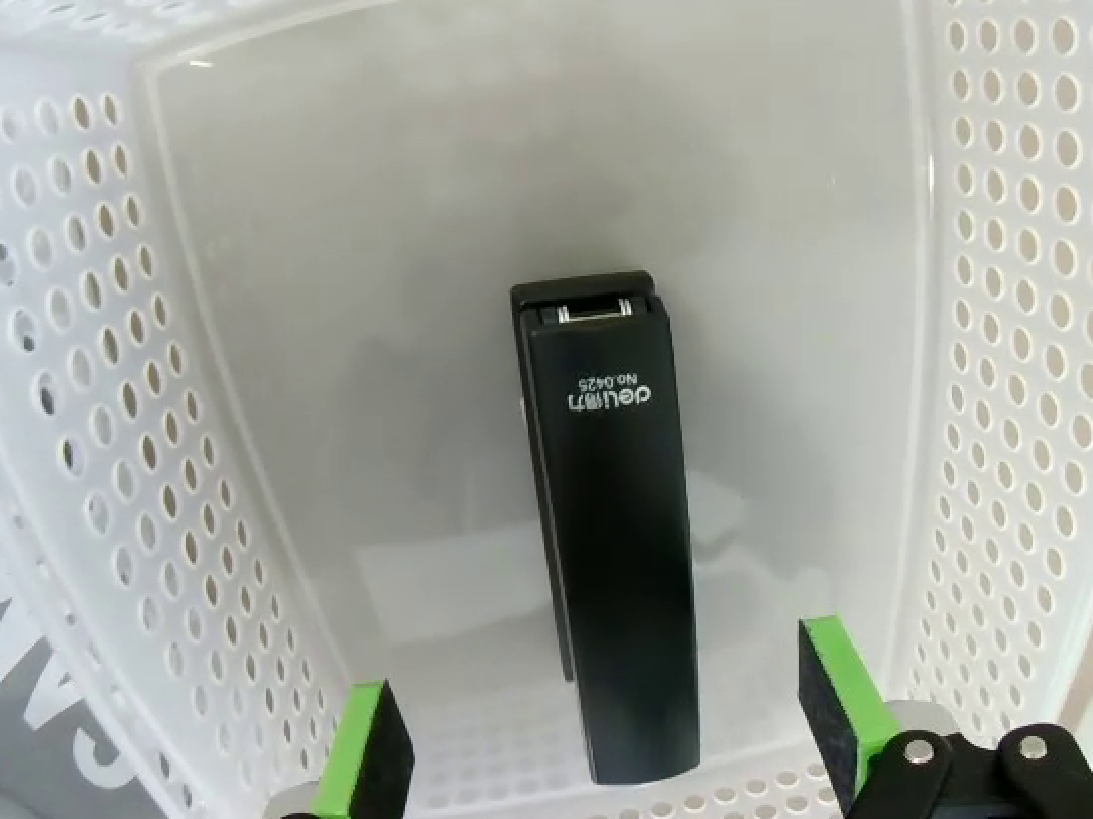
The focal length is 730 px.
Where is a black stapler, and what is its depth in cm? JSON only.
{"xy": [608, 547], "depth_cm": 14.9}
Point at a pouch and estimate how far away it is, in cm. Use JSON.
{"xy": [23, 650], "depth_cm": 14.8}
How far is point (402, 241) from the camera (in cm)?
15.7
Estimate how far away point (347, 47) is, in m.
0.135
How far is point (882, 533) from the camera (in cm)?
21.4
